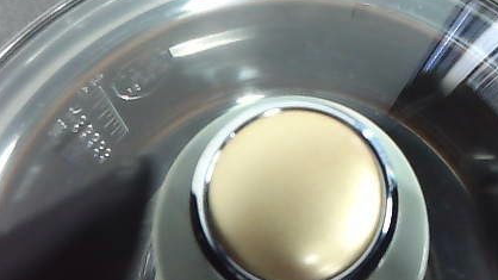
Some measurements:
### how far ahead along the gripper direction is the lid at (205, 30)
98 millimetres along the approach axis.

### Report the lid at (205, 30)'s offset above or below the gripper's aim line in the gripper's frame.
Jog 5 millimetres up.

### Is the gripper more to the left than the lid at (205, 30) is? Return a boolean.
False

